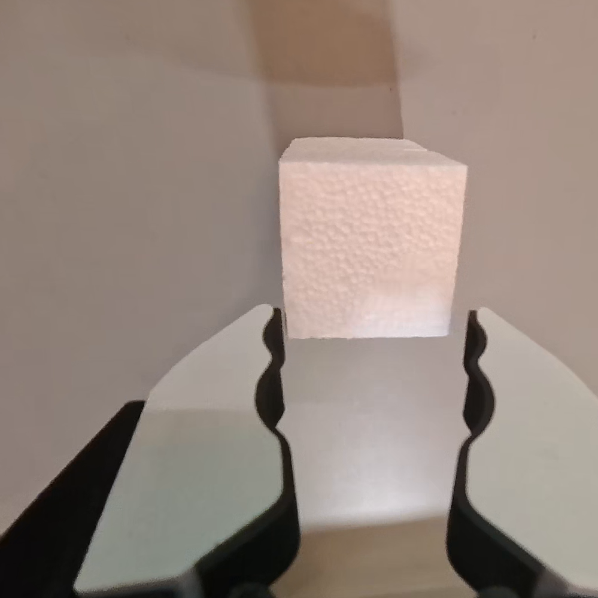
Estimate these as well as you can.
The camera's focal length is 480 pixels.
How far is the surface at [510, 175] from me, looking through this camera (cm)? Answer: about 21.7 cm
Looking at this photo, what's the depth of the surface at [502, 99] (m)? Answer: about 0.207 m
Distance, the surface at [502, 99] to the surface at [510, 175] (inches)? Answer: about 1.3 in
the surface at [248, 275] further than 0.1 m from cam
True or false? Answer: true
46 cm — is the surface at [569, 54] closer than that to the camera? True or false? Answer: true
